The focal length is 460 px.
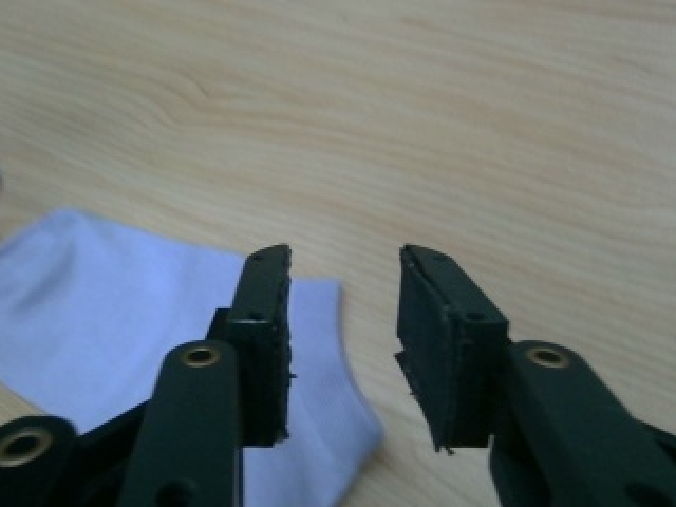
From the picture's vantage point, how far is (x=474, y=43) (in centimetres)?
26.1

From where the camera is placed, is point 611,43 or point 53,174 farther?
point 611,43

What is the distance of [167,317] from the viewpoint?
0.175 meters

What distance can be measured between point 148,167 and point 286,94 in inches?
3.29

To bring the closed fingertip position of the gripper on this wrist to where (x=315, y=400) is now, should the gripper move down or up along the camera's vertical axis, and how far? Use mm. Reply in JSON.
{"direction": "down", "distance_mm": 41}

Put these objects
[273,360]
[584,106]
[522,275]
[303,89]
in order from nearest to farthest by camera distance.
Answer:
[273,360] < [522,275] < [584,106] < [303,89]

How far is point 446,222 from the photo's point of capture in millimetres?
193

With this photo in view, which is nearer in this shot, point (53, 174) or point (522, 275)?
point (522, 275)

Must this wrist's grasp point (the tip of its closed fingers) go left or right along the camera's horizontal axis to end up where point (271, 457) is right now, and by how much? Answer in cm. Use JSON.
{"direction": "left", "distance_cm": 2.1}

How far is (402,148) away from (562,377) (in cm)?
16.6

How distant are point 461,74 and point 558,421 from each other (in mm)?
224

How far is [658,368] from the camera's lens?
15.6 cm

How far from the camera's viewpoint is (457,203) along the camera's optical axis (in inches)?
7.82

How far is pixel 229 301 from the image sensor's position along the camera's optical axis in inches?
7.00

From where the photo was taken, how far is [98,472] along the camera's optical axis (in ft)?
0.193

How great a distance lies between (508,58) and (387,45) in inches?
2.59

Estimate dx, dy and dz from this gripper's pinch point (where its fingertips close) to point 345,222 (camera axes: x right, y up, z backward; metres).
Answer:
(0.002, 0.019, -0.084)

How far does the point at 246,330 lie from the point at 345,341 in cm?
9.9

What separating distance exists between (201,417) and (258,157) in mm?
182

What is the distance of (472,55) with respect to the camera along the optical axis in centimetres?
25.4

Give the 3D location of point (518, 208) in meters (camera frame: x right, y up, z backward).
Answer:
(0.074, 0.019, -0.196)

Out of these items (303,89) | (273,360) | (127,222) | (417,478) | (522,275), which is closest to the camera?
(273,360)

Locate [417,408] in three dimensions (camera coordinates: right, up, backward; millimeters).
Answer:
(26, -51, -152)

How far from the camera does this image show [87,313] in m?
0.180

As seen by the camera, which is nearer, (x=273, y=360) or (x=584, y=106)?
(x=273, y=360)

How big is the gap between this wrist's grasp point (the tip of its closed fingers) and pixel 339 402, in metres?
0.055

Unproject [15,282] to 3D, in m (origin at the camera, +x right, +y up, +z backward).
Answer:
(-0.140, -0.012, -0.190)
